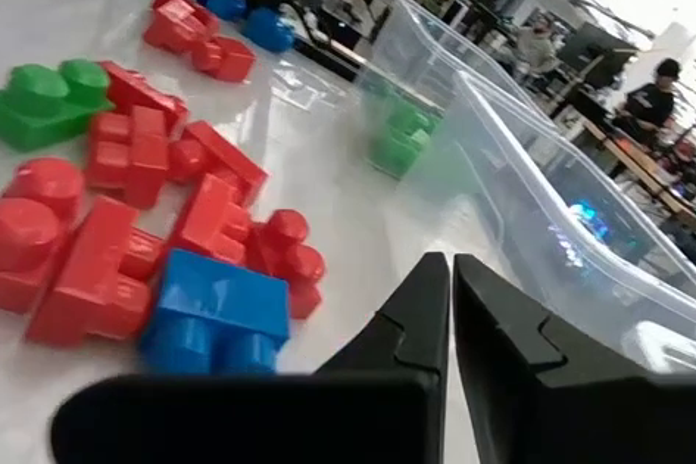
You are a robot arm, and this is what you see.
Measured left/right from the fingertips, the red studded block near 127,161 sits 165 mm to the left.
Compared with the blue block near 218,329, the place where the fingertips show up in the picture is higher.
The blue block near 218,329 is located 145 mm from the end effector's fingertips.
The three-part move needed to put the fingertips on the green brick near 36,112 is 214 mm to the left, 8 mm up and 168 mm forward.
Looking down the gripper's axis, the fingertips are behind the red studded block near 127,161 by 164 mm.
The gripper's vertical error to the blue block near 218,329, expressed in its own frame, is 75 mm down.
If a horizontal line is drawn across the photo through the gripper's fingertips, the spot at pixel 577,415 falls below it.
